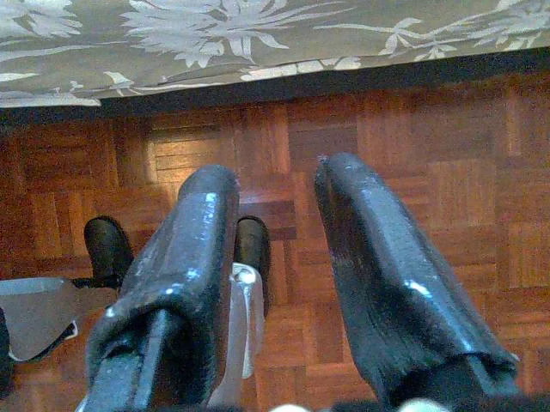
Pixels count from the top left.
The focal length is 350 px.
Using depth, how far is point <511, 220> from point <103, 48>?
~74.9 centimeters
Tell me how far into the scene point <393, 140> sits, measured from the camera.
~66.4 centimeters
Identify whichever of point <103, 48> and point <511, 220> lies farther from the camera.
Point <511, 220>
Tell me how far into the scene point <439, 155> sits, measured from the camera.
~67.0 centimeters
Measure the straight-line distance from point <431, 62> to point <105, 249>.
~69.1 centimeters
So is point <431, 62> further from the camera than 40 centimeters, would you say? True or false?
True
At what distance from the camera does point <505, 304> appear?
~69.4 centimeters
